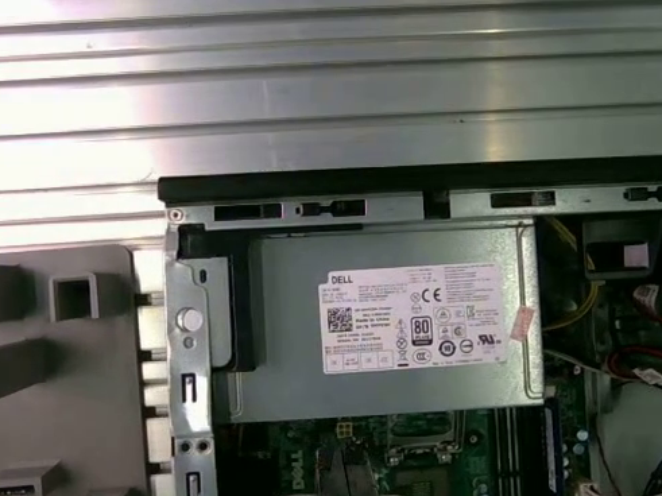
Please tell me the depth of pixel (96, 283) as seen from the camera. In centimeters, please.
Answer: Around 32.9cm
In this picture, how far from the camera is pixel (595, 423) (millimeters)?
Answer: Around 375mm
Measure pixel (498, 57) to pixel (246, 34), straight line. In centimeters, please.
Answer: Around 18.6cm
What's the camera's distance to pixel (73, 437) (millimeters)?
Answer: Around 360mm
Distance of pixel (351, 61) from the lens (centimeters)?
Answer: Around 39.3cm
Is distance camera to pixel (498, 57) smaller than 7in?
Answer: Nope
